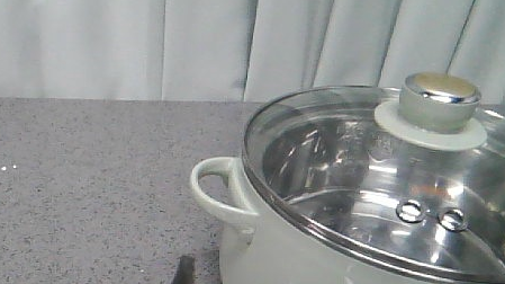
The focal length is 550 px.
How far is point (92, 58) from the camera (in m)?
0.728
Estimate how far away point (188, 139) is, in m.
0.679
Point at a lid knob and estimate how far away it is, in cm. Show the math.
Location: (438, 101)
Edge pixels: (430, 130), (446, 75)
Apparent size = √((446 − 430)² + (130 − 75)²) = 57 px
Physical size ≈ 3.8 cm
Distance = focal length × physical size / apparent size = 550 × 3.8 / 57 = 36.7 cm
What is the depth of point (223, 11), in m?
0.699
